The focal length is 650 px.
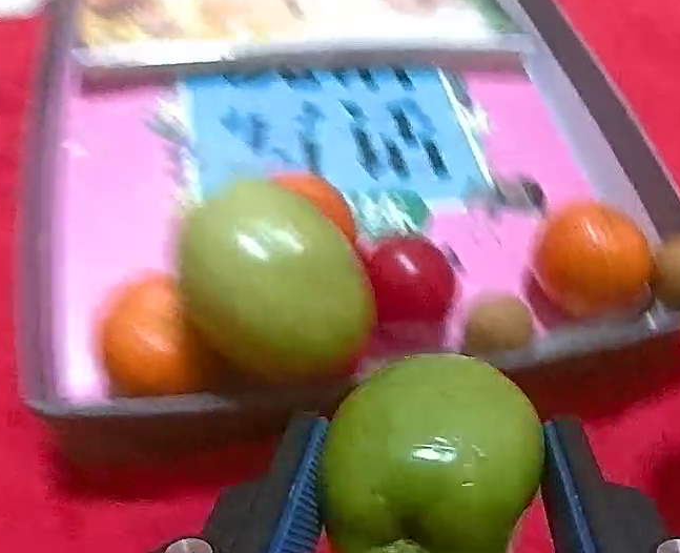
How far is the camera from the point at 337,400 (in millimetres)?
162

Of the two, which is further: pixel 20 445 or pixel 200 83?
pixel 200 83

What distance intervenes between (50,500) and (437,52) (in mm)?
233

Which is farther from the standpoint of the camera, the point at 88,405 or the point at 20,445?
the point at 20,445

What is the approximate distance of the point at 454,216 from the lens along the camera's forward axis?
235mm

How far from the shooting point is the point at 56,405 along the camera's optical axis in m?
0.141

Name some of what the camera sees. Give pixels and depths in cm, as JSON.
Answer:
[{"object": "grey tray", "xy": [45, 132], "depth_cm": 19.8}, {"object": "green fruit", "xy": [431, 469], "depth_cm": 9.9}]

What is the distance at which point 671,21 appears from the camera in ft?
1.123

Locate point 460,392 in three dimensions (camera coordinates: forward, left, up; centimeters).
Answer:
(11.1, -2.1, -2.0)

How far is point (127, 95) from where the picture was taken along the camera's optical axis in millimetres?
238

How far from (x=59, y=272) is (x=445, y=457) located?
0.471 ft

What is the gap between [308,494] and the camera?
4.16 inches

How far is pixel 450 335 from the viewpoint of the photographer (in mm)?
208

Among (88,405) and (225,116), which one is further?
(225,116)

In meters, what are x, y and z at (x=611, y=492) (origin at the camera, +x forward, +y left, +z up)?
(0.092, -0.042, -0.034)

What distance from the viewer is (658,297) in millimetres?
206

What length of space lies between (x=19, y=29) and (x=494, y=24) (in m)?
0.222

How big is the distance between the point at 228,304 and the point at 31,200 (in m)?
0.081
